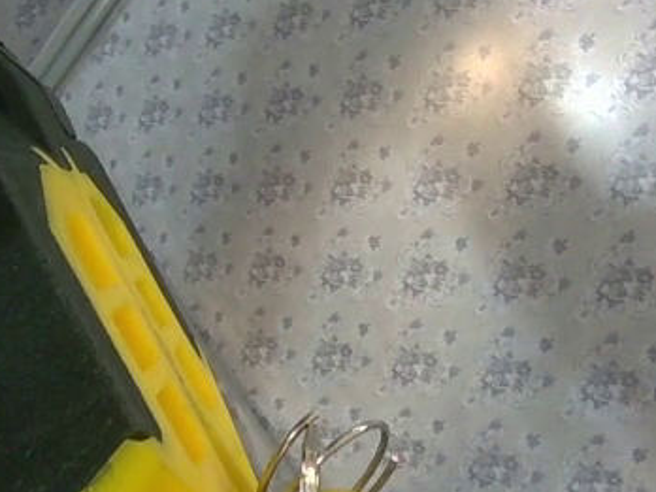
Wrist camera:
From the camera, how far is the spot at (82, 283)? In mm, please.
=> About 77 mm.
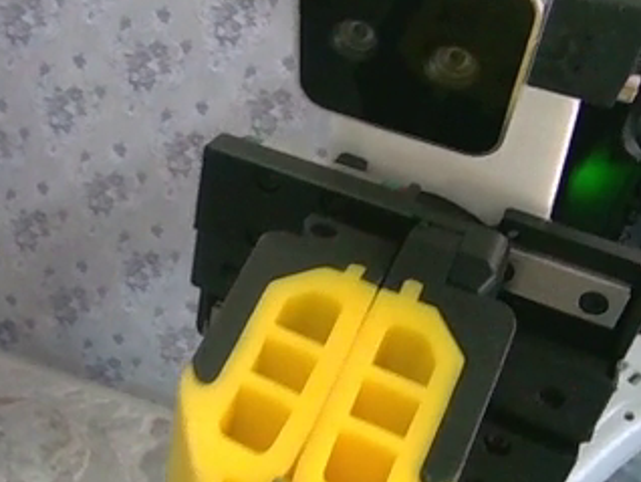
From the camera, how far is the spot at (150, 184)? In mm, please.
=> About 732 mm.
